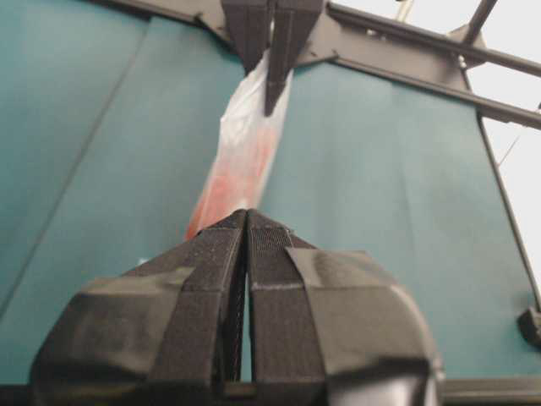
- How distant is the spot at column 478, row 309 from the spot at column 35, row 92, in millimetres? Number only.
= 437
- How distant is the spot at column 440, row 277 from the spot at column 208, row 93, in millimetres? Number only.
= 297
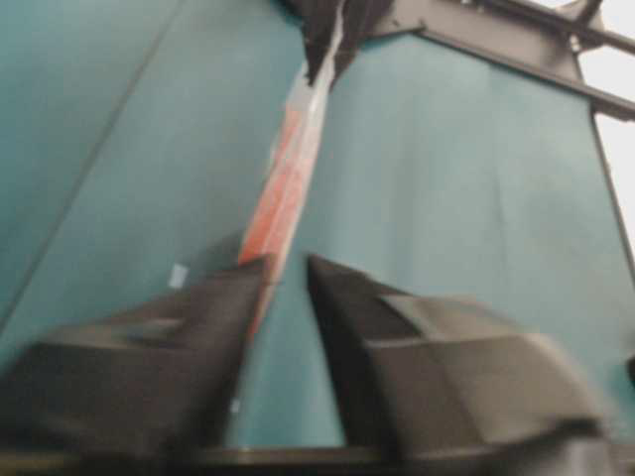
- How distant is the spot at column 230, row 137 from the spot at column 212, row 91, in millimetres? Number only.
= 54
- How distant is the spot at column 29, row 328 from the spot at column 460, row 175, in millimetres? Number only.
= 345
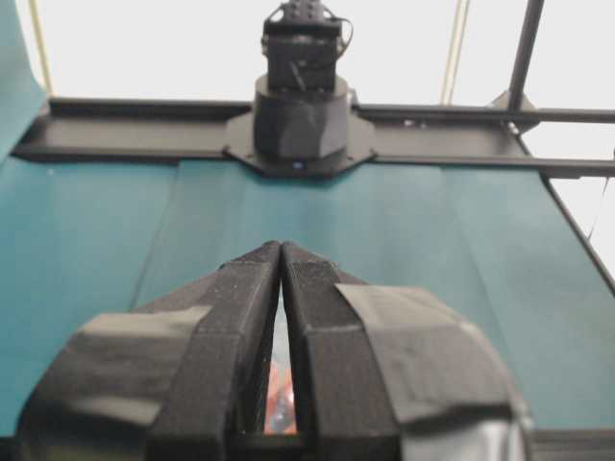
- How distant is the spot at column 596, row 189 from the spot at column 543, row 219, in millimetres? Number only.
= 122
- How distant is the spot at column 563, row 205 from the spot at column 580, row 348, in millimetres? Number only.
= 229
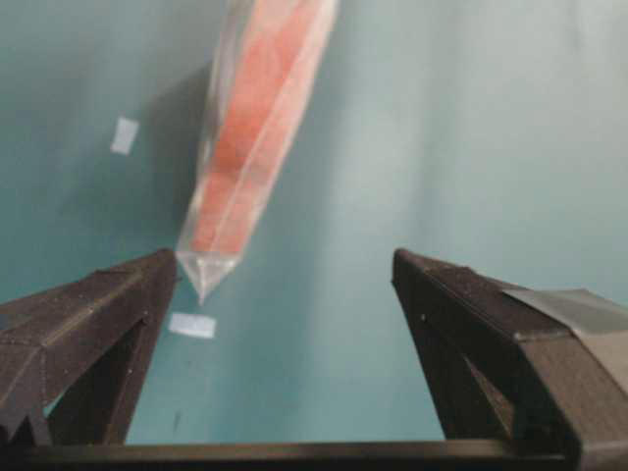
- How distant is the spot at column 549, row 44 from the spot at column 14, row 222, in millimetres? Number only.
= 290
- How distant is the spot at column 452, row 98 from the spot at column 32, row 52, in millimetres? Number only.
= 192
